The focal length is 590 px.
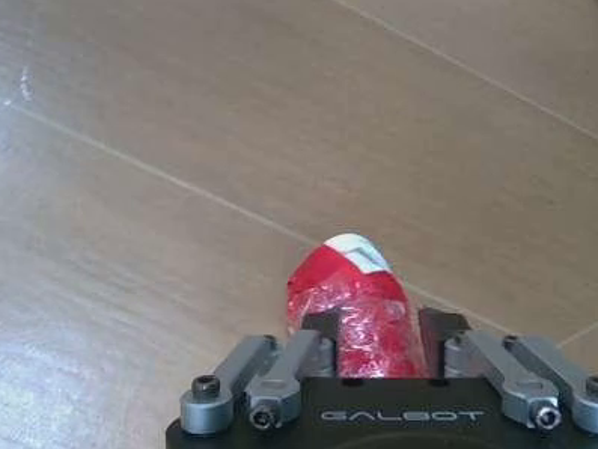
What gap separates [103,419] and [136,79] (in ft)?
0.500

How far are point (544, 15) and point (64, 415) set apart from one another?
1.155 feet

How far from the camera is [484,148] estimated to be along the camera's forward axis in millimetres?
321

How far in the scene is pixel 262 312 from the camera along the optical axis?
26.5 centimetres

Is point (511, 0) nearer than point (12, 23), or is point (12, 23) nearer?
point (12, 23)

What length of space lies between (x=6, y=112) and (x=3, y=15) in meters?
0.050

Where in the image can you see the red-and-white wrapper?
(350, 305)

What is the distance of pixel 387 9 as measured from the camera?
335mm

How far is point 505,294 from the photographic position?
296 millimetres

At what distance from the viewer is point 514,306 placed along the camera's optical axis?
0.969ft

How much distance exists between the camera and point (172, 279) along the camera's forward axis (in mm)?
261

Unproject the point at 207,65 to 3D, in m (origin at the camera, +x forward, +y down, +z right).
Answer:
(0.296, -0.080, -0.046)

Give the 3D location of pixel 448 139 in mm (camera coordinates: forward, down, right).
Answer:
(317, -47, 82)

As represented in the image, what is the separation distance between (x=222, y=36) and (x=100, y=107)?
0.236 feet

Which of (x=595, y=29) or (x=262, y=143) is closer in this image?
(x=262, y=143)

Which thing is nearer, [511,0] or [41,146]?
[41,146]

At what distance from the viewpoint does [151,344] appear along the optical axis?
0.824ft

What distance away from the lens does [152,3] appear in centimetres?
30.0
